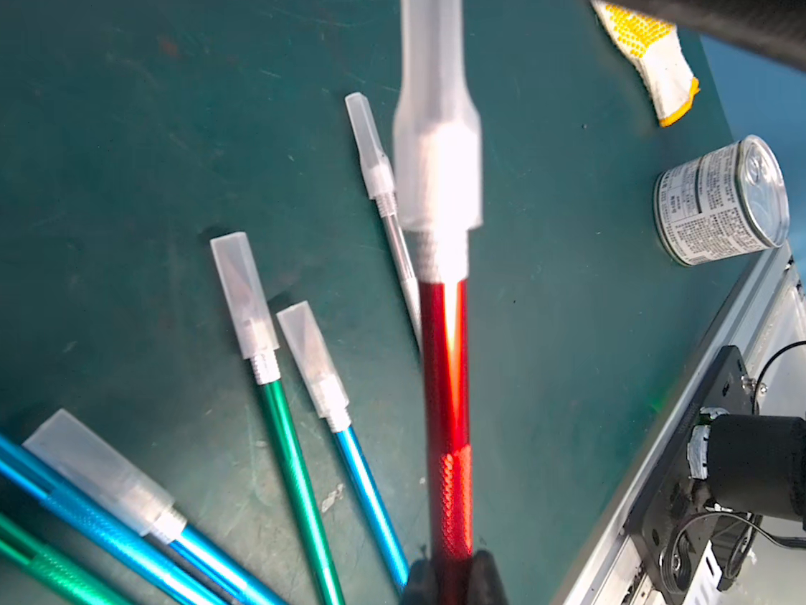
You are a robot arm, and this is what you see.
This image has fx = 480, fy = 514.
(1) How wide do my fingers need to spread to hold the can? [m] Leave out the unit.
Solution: 0.093
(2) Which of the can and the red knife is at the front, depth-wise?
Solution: red knife
